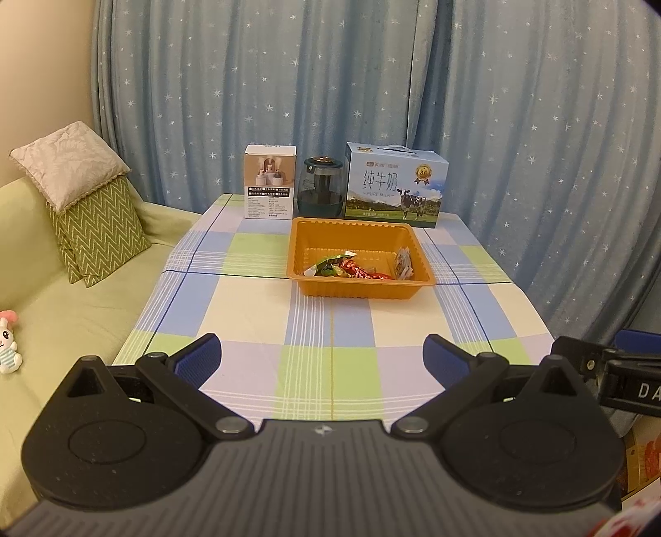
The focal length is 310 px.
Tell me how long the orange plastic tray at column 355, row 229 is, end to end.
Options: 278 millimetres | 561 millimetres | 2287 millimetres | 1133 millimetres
278 millimetres
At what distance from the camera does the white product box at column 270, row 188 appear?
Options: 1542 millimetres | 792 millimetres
792 millimetres
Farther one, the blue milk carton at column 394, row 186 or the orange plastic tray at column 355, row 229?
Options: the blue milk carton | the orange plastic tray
the blue milk carton
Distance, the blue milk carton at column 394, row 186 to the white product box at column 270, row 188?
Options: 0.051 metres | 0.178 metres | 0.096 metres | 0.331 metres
0.331 metres
